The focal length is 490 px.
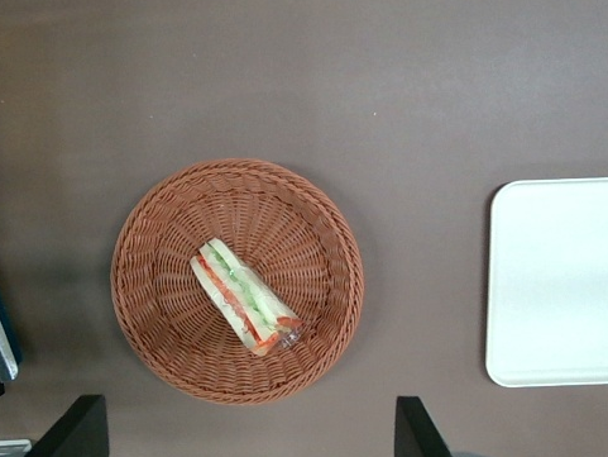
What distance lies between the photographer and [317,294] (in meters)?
0.61

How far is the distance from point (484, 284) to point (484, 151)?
6.50 inches

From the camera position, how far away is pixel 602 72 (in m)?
0.59

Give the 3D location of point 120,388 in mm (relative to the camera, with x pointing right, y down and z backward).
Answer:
(-245, 213, -639)

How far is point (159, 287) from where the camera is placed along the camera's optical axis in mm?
607

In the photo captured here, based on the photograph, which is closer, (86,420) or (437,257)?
(86,420)

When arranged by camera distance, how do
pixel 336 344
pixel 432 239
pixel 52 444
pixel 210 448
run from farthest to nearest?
1. pixel 210 448
2. pixel 432 239
3. pixel 336 344
4. pixel 52 444

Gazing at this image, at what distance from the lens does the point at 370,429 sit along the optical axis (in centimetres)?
65.0

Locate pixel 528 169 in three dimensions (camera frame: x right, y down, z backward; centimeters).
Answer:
(27.3, -7.2, -60.2)

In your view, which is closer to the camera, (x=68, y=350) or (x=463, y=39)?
(x=463, y=39)

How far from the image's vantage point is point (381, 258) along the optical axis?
61.6 centimetres

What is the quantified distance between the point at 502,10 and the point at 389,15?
12.9 cm

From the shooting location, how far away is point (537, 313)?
62.5 centimetres

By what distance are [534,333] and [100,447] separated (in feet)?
1.99

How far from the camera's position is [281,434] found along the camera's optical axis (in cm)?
65.1

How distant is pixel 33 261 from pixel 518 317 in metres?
0.62

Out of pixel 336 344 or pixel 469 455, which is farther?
pixel 469 455

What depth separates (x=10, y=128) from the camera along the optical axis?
59.0 cm

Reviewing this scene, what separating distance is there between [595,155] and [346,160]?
0.30 metres

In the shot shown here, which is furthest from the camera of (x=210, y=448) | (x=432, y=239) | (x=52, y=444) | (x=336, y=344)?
(x=210, y=448)

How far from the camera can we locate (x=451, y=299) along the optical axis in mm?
624

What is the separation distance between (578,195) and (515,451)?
13.69 inches

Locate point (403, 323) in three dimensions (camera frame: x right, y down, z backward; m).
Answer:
(0.128, 0.122, -0.629)
